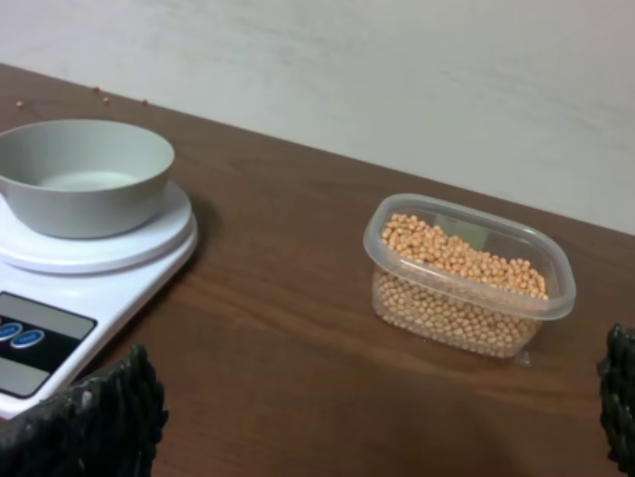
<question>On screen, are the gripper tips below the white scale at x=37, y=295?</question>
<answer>yes</answer>
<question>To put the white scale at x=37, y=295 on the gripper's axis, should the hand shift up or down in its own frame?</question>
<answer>down</answer>
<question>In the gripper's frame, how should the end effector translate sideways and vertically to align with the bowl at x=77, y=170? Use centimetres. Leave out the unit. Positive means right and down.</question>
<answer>[-24.1, 3.9]</answer>
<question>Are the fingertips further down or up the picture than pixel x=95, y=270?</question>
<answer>down</answer>
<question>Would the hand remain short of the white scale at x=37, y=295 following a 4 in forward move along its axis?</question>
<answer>yes</answer>
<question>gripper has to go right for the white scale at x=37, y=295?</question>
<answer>no</answer>
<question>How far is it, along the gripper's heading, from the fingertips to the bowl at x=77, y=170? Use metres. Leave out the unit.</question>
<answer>0.276</answer>
